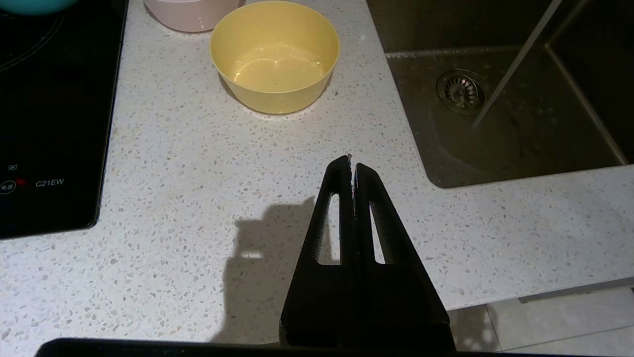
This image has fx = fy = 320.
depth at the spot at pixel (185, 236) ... 26.1 centimetres
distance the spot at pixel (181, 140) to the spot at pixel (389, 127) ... 19.8 centimetres
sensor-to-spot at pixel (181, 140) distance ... 29.9 centimetres
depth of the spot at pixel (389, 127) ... 31.0 centimetres
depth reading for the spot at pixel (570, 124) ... 59.8 centimetres
